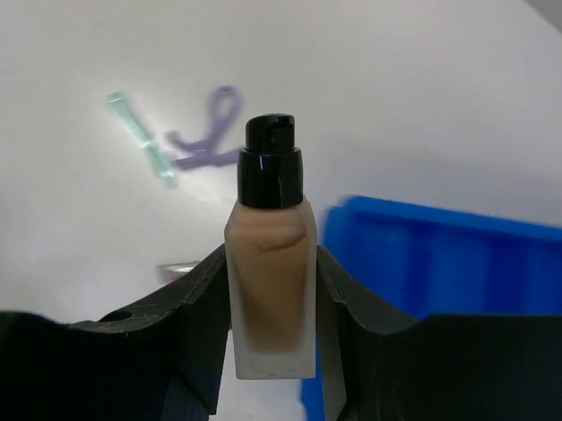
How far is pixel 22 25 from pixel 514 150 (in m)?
0.489

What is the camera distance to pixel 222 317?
116 millimetres

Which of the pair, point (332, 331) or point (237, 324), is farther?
point (237, 324)

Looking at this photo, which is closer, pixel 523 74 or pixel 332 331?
pixel 332 331

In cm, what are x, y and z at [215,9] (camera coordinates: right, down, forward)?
(-6.3, -19.4, 33.5)

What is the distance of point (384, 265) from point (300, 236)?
0.235 m

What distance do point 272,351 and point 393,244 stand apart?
0.758 ft

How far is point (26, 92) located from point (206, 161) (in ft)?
0.581

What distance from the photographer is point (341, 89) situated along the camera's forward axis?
0.340 m

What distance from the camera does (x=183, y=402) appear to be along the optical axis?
77 millimetres

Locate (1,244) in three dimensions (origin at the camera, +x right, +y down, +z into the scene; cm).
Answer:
(-25.4, 3.0, 32.1)

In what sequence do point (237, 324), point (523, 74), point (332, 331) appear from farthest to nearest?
point (523, 74)
point (237, 324)
point (332, 331)

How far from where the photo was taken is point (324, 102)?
0.339 m

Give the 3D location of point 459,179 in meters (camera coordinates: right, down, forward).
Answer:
(0.178, -0.031, 0.345)

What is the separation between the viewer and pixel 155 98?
331mm

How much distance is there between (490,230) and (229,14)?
11.85 inches

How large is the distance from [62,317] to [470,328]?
372 mm

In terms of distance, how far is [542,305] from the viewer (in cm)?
33.1

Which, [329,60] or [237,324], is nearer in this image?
[237,324]

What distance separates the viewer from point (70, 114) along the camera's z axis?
12.84 inches

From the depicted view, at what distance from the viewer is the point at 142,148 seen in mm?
329

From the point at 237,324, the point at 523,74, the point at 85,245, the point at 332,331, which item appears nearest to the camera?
the point at 332,331

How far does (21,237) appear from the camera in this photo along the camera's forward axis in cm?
32.2
